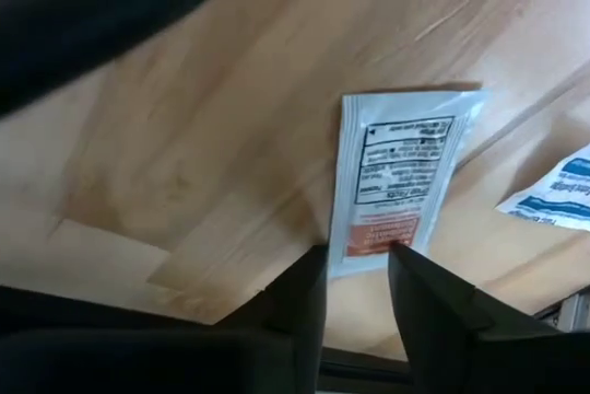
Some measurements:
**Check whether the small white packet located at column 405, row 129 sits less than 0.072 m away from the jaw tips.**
Yes.

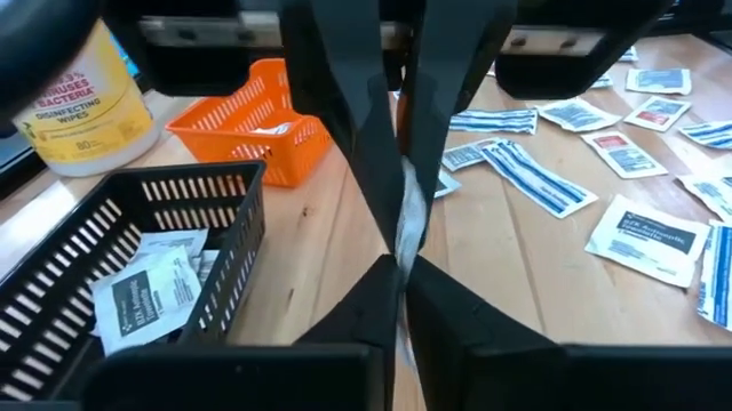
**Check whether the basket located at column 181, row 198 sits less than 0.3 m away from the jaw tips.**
Yes.

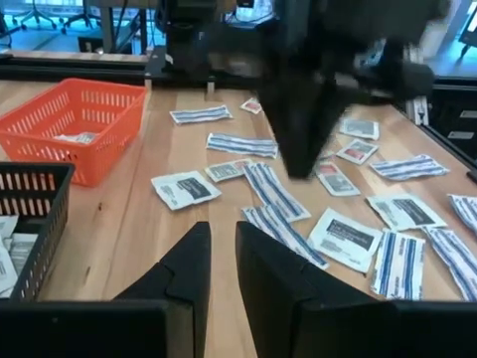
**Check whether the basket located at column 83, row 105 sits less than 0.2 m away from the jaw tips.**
No.

